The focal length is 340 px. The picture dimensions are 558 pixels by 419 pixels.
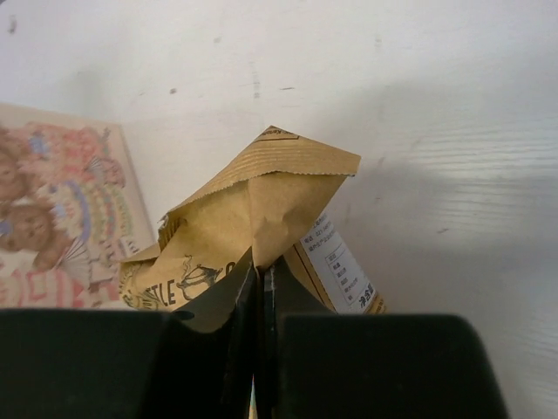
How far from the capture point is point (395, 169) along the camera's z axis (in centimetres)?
23.2

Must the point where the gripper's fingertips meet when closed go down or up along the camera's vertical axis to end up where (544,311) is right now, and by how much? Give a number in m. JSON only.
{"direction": "down", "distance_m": 0.037}

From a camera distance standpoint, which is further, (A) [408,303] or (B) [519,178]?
(A) [408,303]

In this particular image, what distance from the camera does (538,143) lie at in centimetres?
18.7

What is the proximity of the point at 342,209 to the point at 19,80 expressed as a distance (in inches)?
25.82

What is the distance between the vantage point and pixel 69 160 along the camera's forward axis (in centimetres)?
34.1

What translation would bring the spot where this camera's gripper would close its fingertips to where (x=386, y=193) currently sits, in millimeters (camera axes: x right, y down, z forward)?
(80, -31, 86)

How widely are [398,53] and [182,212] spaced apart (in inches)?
6.95

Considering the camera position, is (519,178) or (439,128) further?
(439,128)

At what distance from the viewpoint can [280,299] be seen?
0.280 feet

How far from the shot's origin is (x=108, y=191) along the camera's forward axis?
360 mm

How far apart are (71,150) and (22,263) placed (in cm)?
13.1

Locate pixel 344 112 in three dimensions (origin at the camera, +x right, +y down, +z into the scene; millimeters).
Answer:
(48, -75, 251)

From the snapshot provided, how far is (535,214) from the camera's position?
189 mm

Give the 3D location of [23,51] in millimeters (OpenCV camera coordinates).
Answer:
(-443, -283, 585)

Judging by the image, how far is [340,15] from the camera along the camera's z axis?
0.821ft

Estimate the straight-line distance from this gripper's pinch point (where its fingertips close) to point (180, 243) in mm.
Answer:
50

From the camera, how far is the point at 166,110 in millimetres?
369

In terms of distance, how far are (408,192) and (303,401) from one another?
218mm

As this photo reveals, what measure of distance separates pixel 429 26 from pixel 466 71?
1.54 inches

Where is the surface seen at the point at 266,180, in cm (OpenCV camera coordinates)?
(-0.5, -1.3, 12.7)

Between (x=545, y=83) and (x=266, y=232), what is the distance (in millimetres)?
181

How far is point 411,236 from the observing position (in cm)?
22.7

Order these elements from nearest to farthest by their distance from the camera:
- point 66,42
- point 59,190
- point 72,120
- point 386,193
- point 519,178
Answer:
point 519,178 → point 386,193 → point 59,190 → point 72,120 → point 66,42

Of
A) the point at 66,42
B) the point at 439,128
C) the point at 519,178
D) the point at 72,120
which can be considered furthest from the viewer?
the point at 66,42

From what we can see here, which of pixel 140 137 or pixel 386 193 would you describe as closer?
pixel 386 193

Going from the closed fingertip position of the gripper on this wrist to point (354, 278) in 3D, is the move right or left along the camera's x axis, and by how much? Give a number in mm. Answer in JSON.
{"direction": "right", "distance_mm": 42}
